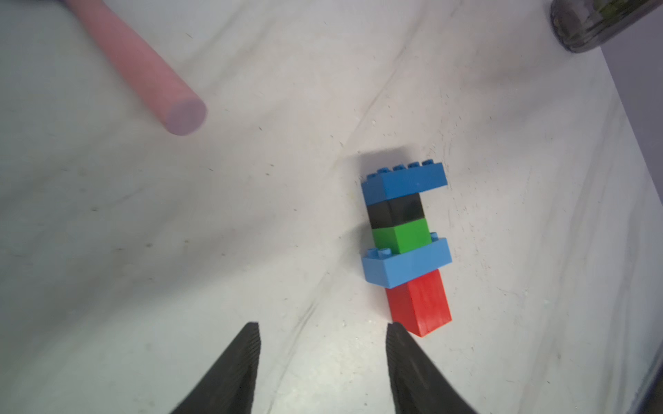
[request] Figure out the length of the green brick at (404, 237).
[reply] 1.8 inches
